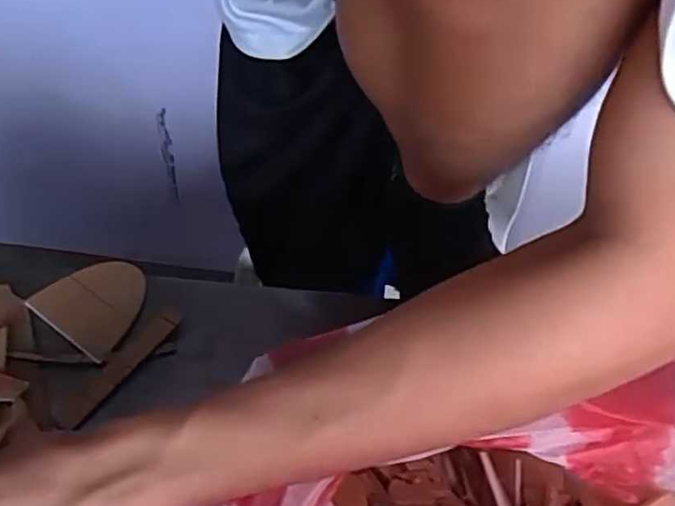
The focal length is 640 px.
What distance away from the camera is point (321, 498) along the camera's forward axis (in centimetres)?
30.6

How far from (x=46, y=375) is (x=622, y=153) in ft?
1.160

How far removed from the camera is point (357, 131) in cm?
52.6

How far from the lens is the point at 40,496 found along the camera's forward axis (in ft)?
0.887

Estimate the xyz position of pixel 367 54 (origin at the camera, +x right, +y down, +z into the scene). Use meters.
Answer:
(0.011, -0.079, 0.259)

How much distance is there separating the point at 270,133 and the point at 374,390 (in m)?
0.343

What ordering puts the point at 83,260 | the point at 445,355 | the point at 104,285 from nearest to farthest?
1. the point at 445,355
2. the point at 104,285
3. the point at 83,260

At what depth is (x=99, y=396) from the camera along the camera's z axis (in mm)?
394

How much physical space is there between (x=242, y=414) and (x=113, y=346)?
0.626 ft

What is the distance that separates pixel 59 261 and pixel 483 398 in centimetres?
86.6

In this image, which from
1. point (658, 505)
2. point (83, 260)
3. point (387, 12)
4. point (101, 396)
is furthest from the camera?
point (83, 260)

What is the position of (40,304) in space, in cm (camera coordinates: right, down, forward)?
(-21.7, 3.8, 43.9)

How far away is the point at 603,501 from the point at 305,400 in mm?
191

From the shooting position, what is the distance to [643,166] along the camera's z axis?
0.221 m

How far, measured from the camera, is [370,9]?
222 mm

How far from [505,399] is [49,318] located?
320 millimetres

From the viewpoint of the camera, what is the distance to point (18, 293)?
1.484 ft

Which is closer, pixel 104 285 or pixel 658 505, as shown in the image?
pixel 658 505

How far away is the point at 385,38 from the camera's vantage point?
0.233m

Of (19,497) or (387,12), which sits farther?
(19,497)

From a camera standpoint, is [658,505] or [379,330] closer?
[379,330]

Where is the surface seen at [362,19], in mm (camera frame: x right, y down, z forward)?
(8, -85, 235)

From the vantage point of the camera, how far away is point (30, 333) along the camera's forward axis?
0.423 m
